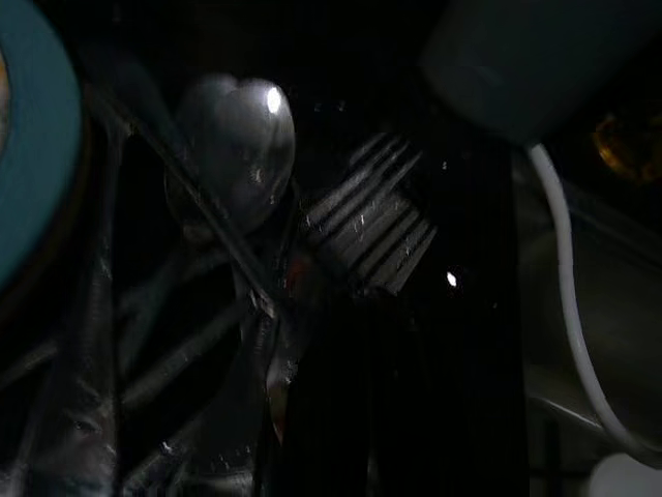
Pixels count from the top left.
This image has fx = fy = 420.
- Give an estimate of the distance between the spoon @ <240, 145> and pixel <520, 97>. Use a full sentence.
- A string stretched from the spoon @ <240, 145> to pixel <520, 97> would measure 7.7 inches.
- Is the spoon @ <240, 145> nearer than 2.3 inches to the camera or not? Yes or no?
- No
- Pixel <539, 211> nearer to the lens than pixel <192, 442>? Yes or no?
- No
- please estimate depth for pixel <62, 241>
Use a full sentence.
- From where the picture was taken, pixel <62, 241> is about 4.6 inches away.
- Does pixel <33, 415> appear closer to the camera than pixel <520, 97> in this picture? Yes or no?
- Yes
